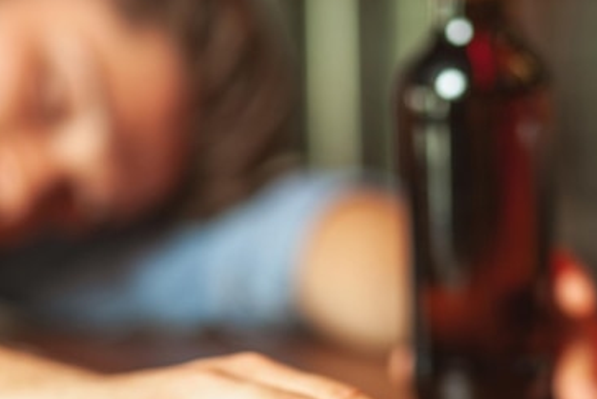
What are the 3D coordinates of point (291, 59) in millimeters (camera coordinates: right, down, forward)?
(-17, -312, 2952)

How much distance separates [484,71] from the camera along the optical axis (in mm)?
852

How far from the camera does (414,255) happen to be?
2.91 ft

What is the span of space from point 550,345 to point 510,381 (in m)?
0.04

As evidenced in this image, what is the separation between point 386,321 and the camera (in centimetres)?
130

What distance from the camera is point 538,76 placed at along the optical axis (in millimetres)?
870

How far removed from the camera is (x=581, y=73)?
11.6 feet

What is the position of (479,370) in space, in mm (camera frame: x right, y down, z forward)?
(123, 115, 886)

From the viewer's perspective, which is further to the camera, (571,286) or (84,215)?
(84,215)

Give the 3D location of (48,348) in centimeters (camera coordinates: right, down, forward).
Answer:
(-26, 16, 137)

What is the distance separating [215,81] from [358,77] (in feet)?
4.92

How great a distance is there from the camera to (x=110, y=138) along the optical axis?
4.46 ft

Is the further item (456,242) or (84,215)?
(84,215)

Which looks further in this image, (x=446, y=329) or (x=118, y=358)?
(x=118, y=358)

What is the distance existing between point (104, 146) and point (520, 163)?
0.60m

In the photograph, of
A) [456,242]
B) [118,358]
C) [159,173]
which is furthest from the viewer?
[159,173]

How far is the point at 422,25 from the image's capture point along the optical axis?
3.06 meters

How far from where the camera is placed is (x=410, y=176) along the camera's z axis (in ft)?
2.89

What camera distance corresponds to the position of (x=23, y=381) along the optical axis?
0.76 m

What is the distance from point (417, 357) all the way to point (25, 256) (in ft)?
2.93

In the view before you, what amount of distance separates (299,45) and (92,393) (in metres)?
2.35

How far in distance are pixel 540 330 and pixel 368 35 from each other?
2.20 m

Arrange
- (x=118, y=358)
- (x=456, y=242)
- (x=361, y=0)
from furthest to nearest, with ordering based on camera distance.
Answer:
1. (x=361, y=0)
2. (x=118, y=358)
3. (x=456, y=242)
